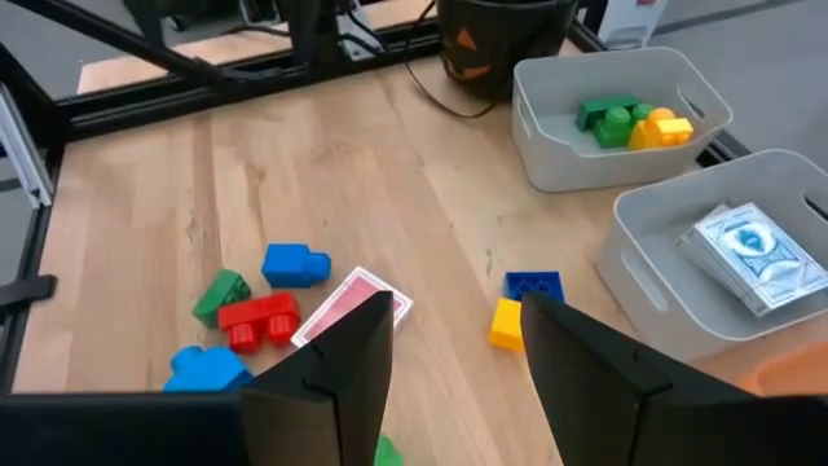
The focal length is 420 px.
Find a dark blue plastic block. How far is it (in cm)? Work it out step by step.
Pixel: (522, 282)
Endpoints: (503, 286), (562, 286)
Span in the image = 562 - 503 = 59 px
True span: about 5.2 cm
Depth = focal length * true span / span in the image = 420 * 5.2 / 59 = 37.0 cm
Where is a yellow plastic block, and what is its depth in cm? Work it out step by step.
Pixel: (505, 335)
Endpoints: (506, 299), (506, 347)
Span in the image = 347 - 299 = 48 px
True span: about 4.0 cm
Depth = focal length * true span / span in the image = 420 * 4.0 / 48 = 35.0 cm
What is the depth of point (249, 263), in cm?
42.2
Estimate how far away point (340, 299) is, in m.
0.375
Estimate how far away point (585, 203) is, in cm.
45.0
